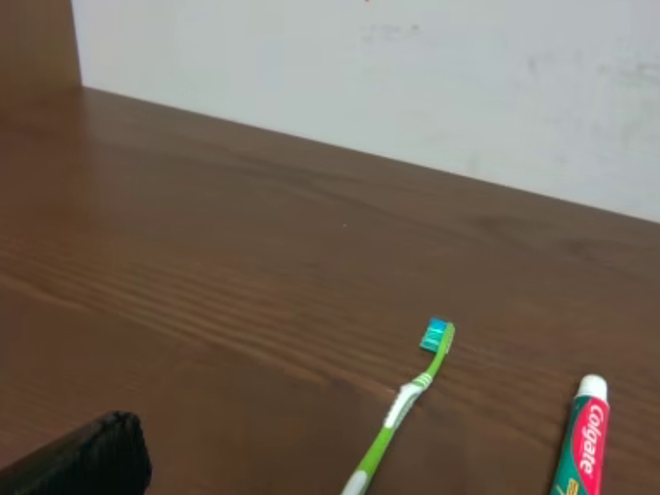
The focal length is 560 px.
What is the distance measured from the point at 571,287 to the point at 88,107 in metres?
0.581

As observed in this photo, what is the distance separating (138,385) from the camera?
13.00 inches

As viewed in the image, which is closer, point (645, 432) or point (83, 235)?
point (645, 432)

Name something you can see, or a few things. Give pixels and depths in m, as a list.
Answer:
- white wall (533, 66): 0.533 m
- toothbrush (379, 445): 0.295 m

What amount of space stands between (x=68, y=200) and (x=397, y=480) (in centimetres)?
37.1

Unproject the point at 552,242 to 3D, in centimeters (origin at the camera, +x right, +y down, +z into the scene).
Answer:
(20.9, -0.5, 50.6)

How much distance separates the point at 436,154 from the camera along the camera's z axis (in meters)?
0.619

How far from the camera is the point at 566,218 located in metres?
0.550

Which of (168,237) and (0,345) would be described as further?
(168,237)

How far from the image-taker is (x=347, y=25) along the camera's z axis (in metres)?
0.585

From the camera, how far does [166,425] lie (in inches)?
12.11

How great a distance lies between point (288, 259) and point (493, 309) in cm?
16.4

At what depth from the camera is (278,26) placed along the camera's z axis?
2.017 ft

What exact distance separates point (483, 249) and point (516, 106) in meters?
0.174

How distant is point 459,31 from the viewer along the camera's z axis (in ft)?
1.788

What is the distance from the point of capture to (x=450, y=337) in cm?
37.7

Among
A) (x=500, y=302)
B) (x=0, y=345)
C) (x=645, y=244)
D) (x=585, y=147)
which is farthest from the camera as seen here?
(x=585, y=147)

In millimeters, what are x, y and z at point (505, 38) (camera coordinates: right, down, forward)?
(173, -206, 531)
